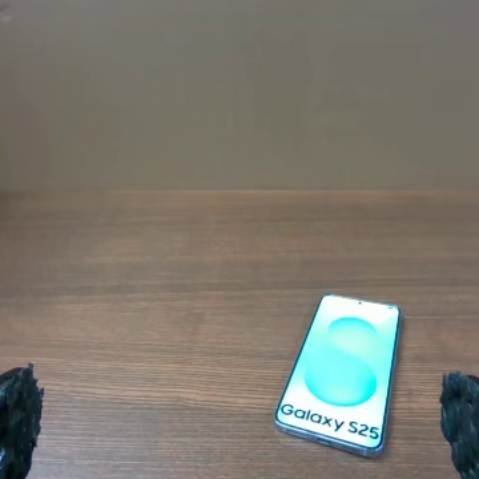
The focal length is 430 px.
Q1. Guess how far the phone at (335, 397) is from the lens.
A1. 11.7 in

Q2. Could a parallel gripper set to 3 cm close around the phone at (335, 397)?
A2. No

